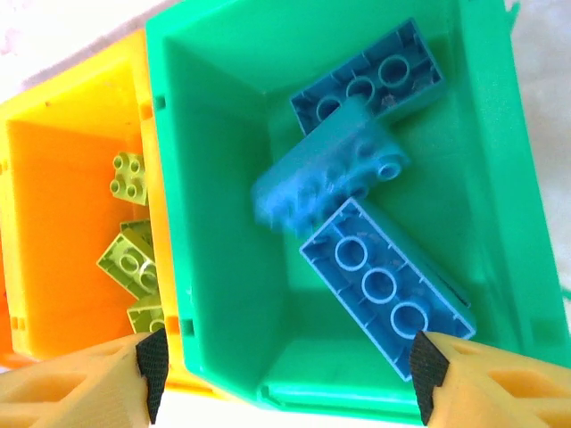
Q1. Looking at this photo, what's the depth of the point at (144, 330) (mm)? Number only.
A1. 205

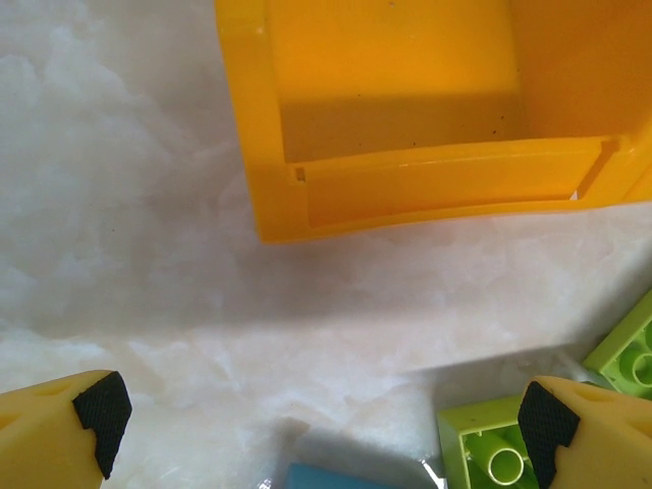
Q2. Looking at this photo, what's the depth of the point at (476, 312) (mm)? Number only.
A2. 159

